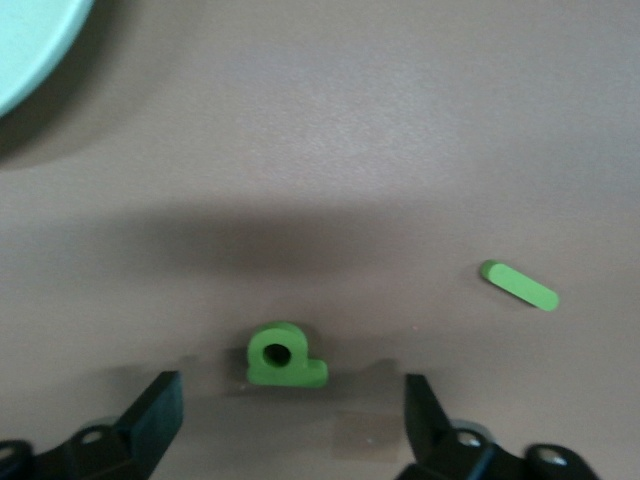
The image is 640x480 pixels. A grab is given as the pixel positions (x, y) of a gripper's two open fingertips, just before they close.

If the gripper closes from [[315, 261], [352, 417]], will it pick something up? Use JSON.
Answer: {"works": false, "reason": "slips"}

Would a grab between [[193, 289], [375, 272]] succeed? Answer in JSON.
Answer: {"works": false, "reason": "misses"}

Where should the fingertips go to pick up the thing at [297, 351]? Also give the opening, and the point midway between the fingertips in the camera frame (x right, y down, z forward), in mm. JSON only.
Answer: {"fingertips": [[237, 315], [343, 388]], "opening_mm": 55, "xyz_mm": [-13, 46, 161]}

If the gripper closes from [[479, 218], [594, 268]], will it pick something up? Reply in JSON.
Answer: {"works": false, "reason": "misses"}

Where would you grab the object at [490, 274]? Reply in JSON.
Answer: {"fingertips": [[497, 316], [535, 251]]}

